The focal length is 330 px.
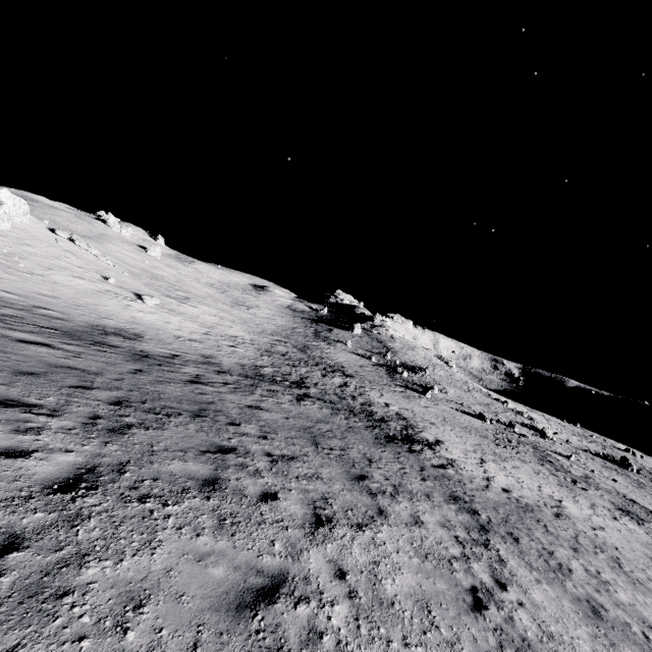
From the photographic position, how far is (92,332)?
1686cm

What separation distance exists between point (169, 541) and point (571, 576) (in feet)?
34.2

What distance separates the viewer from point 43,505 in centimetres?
399

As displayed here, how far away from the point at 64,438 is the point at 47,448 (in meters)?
0.52

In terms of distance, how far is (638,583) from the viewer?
10.2 meters

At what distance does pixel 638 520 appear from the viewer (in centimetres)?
2014

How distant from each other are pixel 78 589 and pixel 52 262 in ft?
105

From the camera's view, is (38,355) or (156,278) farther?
(156,278)

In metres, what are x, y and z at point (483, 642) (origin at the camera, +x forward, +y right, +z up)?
(4.77, 2.30, -4.63)

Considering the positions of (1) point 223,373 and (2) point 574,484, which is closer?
(1) point 223,373

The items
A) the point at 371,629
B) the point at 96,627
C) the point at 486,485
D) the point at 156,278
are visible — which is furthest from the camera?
the point at 156,278

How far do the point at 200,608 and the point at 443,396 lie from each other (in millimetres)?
50636

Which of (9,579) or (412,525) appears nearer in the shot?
(9,579)

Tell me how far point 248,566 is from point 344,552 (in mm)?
1948

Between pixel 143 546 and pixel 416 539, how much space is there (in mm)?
5637

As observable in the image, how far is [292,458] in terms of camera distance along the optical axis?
9.07 m

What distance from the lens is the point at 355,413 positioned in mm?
21203

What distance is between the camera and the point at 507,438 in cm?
3338

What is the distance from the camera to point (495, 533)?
963cm

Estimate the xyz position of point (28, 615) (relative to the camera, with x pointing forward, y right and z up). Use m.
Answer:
(2.75, -2.51, -2.44)

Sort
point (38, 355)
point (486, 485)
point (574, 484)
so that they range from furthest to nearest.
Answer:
point (574, 484), point (486, 485), point (38, 355)

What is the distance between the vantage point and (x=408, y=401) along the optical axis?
3459 cm

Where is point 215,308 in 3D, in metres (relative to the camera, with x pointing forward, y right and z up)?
(53.59, -18.17, 2.93)
